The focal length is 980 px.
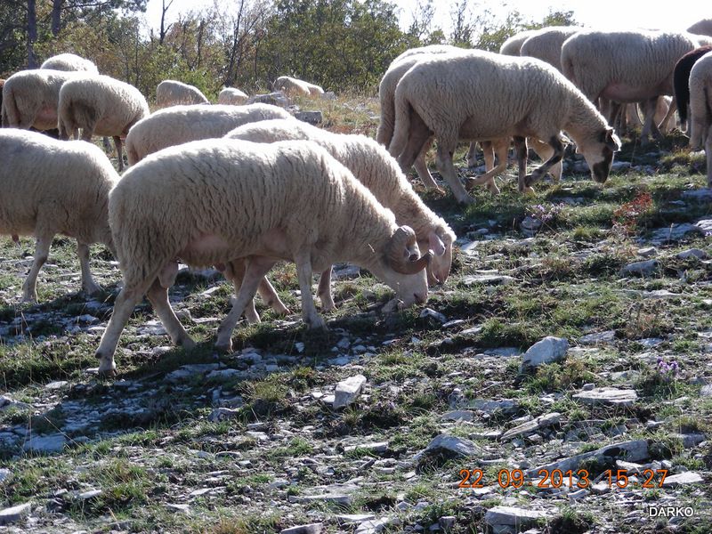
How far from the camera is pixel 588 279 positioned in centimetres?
895

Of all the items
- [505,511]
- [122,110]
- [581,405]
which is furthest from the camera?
[122,110]

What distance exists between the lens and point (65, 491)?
5.46 m

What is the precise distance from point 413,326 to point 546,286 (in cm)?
144

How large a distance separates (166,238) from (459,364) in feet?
7.97

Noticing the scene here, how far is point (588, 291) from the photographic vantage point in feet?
27.9

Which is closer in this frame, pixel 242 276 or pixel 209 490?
pixel 209 490

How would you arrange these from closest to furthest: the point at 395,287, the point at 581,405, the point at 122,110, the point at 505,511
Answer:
the point at 505,511 → the point at 581,405 → the point at 395,287 → the point at 122,110

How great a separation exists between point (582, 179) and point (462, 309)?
240 inches

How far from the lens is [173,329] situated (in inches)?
321

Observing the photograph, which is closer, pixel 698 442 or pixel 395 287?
pixel 698 442

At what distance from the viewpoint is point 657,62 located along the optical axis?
15875mm

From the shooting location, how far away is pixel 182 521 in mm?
4988

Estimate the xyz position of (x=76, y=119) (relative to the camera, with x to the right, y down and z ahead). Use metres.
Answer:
(-4.27, -2.26, 14.95)

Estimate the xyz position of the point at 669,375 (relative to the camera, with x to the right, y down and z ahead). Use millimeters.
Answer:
(1985, 684, 6176)

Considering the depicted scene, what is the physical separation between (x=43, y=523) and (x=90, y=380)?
2.42m

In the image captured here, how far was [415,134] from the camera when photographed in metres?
12.9

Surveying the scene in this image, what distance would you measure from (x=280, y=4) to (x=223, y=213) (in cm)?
3065

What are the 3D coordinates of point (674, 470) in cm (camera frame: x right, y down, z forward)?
(160, 102, 491)

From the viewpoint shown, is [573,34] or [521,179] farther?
[573,34]

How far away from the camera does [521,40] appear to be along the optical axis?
19.9 metres

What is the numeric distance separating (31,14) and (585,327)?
91.8 ft

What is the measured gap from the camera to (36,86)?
637 inches
